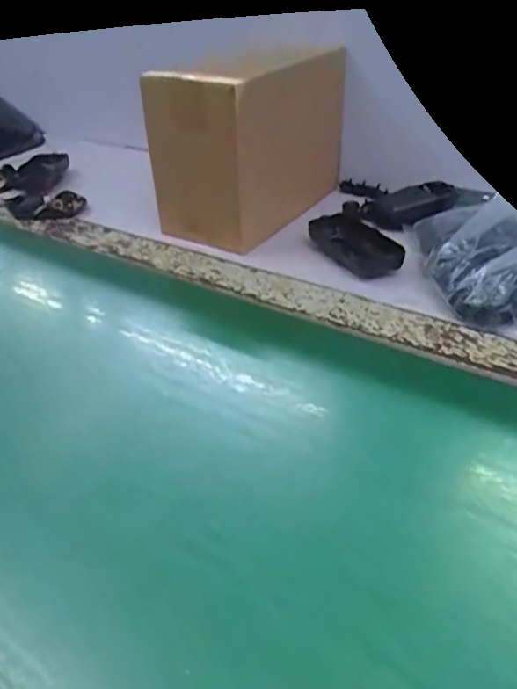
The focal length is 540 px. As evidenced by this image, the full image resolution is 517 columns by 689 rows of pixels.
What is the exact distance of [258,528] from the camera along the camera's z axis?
76.4cm

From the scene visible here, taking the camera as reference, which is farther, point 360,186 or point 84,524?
point 84,524

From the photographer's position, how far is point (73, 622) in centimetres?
78.6

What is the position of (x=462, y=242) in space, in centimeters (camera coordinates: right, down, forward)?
(17.6, -8.8, 46.6)

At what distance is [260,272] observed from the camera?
0.537 m

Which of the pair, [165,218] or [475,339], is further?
[165,218]

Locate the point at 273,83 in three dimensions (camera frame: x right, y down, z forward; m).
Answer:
(0.014, -0.247, 0.512)

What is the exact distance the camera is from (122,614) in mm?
791

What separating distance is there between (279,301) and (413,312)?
11.8 centimetres

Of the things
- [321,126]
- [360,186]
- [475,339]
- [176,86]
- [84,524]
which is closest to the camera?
[475,339]

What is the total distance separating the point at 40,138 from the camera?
3.327 feet

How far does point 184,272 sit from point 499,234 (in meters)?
0.288

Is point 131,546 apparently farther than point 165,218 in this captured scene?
Yes

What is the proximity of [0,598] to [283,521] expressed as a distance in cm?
41.4

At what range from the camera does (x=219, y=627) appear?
2.679 ft

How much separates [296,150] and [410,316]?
0.249 meters

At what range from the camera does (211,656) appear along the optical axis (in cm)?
82.1

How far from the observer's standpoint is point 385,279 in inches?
20.36

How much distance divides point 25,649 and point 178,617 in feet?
0.713

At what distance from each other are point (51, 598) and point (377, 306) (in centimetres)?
64.3

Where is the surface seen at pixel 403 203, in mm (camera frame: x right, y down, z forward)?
(163, -159, 610)

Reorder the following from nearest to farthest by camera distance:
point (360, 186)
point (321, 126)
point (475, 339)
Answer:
1. point (475, 339)
2. point (321, 126)
3. point (360, 186)

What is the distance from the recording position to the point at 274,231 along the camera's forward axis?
2.036 ft
